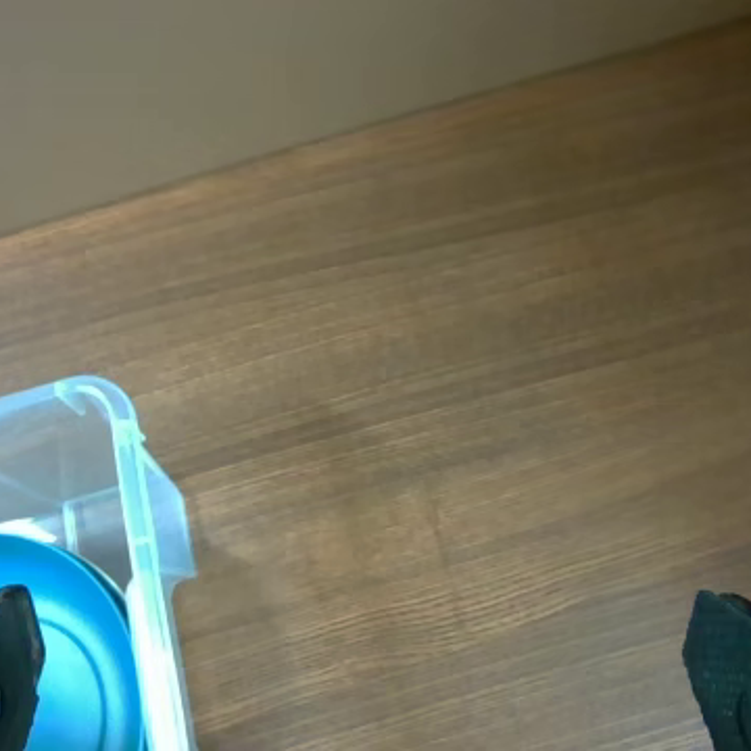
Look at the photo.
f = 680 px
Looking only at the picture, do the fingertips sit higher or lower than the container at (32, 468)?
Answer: In the picture, the fingertips appear lower than the container at (32, 468).
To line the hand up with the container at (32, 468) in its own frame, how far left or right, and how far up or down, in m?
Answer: The in-plane displacement from the gripper axis to the container at (32, 468) amounts to 0.194 metres left and 0.132 metres down.
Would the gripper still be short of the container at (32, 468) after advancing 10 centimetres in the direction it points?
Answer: yes
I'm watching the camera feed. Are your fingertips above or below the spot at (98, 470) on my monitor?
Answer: The fingertips appear below the spot at (98, 470) in the photo.
